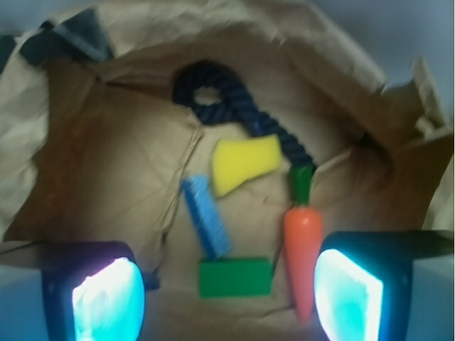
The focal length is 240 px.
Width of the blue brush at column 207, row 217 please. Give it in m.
0.021m
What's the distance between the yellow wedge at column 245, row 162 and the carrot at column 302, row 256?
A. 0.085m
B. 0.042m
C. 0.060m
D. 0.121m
A
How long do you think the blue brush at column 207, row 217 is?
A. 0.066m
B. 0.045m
A
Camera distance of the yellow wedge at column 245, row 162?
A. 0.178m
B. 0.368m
A
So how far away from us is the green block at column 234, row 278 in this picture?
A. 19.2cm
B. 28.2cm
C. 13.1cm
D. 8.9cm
A
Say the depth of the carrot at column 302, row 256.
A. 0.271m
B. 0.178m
B
